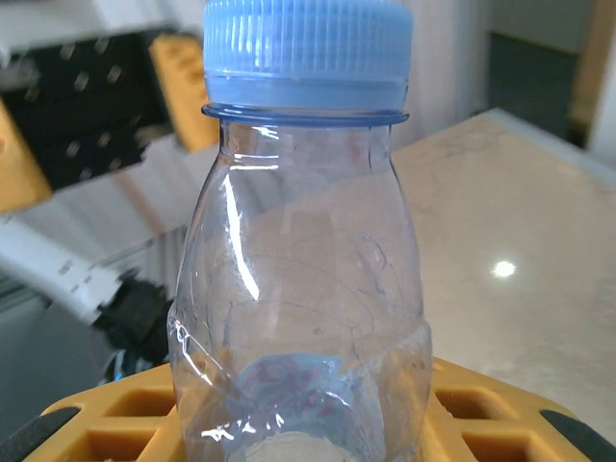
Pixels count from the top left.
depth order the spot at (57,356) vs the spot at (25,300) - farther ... spot at (25,300)
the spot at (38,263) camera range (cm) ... 45
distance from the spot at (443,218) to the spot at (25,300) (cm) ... 88
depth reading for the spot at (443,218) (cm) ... 64
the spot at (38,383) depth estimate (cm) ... 63
